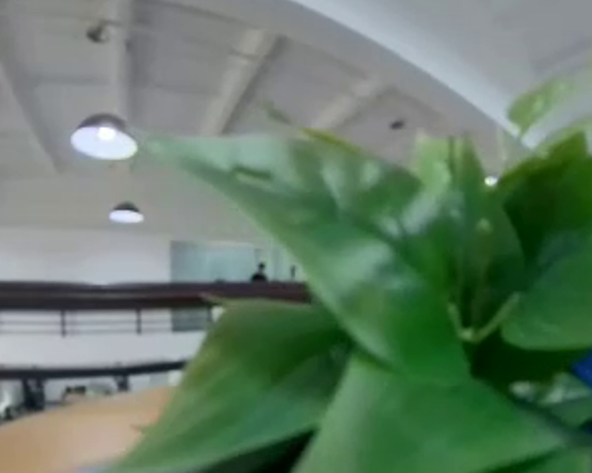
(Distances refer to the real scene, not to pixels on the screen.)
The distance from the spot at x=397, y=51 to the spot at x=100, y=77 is twelve feet.
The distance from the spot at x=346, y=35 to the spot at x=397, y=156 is sixteen feet.
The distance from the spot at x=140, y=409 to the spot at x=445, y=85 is seven feet.
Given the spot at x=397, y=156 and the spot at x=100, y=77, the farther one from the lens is the spot at x=397, y=156.
